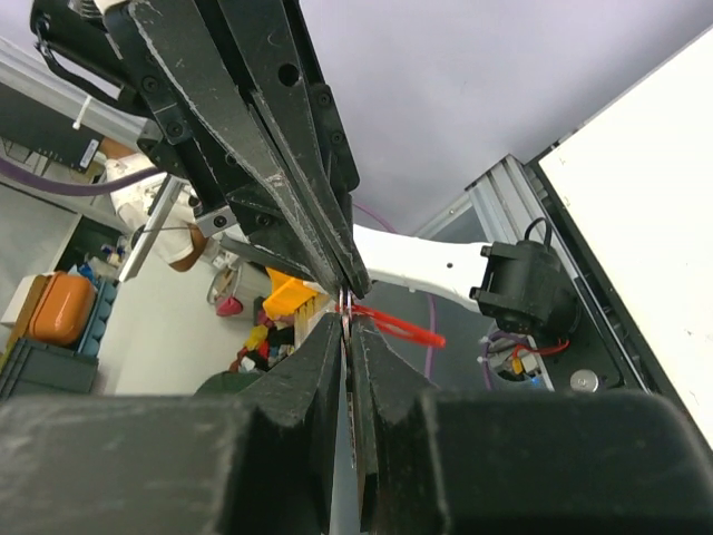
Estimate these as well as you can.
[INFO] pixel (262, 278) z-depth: 8.8 feet
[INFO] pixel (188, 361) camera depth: 7.8 feet
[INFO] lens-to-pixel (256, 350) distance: 8.0 feet
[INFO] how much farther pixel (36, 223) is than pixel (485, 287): 6.9 feet
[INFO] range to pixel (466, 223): 2.4 feet
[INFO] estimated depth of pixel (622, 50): 1.9 feet
